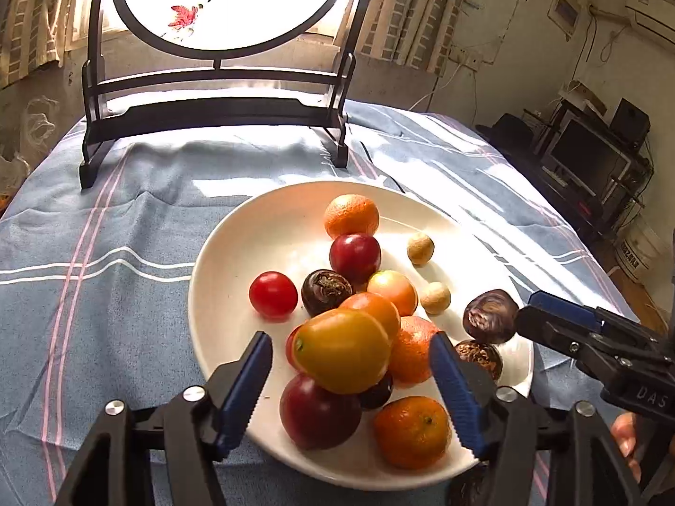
Input: Tapping the blue striped cloth near 116,237 on its right edge sends it which way, toward the centre or away from the centre of the image?
Output: away from the centre
Input: If the small red cherry tomato near 273,294 were put where the yellow-orange oval tomato near 342,351 is and the yellow-orange oval tomato near 342,351 where the small red cherry tomato near 273,294 is, would the yellow-orange oval tomato near 342,351 be moving away from the camera?
Output: yes
Input: Does the part of the blue striped cloth near 116,237 lie within pixel columns 0 to width / 2?
Output: yes
Input: If the small red cherry tomato near 273,294 were perfectly sharp in this shot, would any blur on the yellow-orange oval tomato near 342,351 come from it being in front of the focus or behind the focus?
Output: in front of the focus
